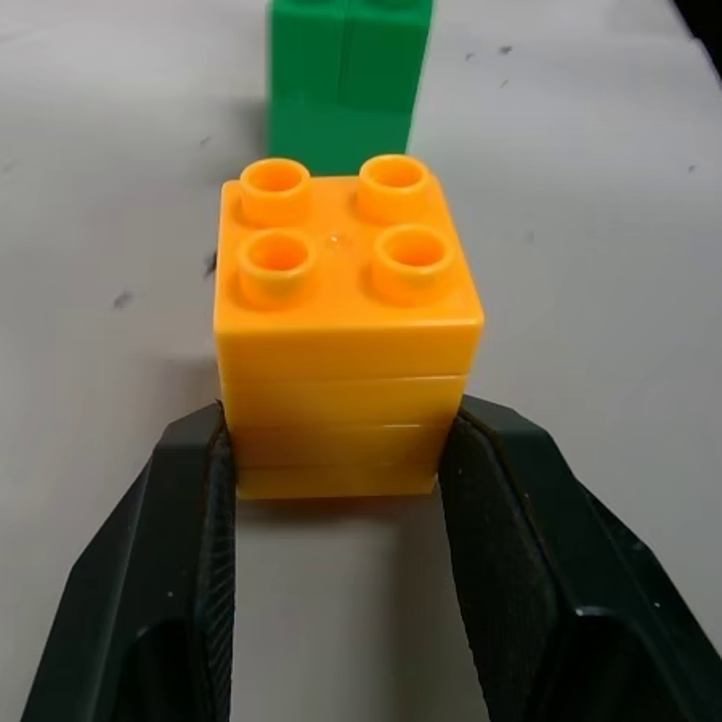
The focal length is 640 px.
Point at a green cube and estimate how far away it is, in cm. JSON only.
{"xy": [345, 66], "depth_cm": 12.0}
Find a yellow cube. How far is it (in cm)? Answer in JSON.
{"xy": [345, 321], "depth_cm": 7.7}
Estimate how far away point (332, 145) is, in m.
0.134
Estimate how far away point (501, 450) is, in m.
0.078
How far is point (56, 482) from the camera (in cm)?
9.8
